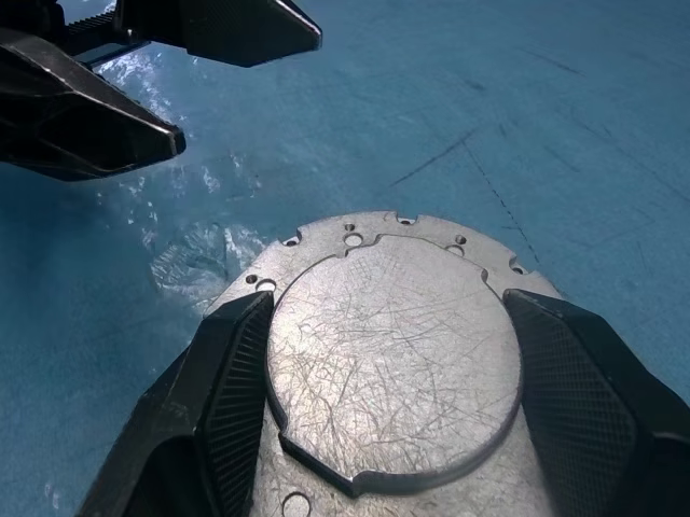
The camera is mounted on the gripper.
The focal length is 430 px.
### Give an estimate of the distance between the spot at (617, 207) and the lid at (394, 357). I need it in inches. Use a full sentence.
The spot at (617, 207) and the lid at (394, 357) sit about 5.8 in from each other.

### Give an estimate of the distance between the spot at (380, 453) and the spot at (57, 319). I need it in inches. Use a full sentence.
The spot at (380, 453) and the spot at (57, 319) sit about 4.6 in from each other.

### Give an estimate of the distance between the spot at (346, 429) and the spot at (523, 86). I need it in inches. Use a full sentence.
The spot at (346, 429) and the spot at (523, 86) sit about 8.9 in from each other.

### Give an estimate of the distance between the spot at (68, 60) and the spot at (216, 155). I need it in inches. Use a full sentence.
The spot at (68, 60) and the spot at (216, 155) sit about 4.0 in from each other.

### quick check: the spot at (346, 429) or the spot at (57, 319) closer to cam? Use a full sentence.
Between the spot at (57, 319) and the spot at (346, 429), the nearer to the camera turns out to be the spot at (346, 429).

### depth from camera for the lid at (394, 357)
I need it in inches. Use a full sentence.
The depth at the lid at (394, 357) is 3.6 in.

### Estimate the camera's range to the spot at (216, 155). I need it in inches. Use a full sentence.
The camera sees the spot at (216, 155) at a depth of 7.5 in.

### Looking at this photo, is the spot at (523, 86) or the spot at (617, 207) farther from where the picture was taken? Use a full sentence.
Between the spot at (523, 86) and the spot at (617, 207), the greater distance from the camera belongs to the spot at (523, 86).

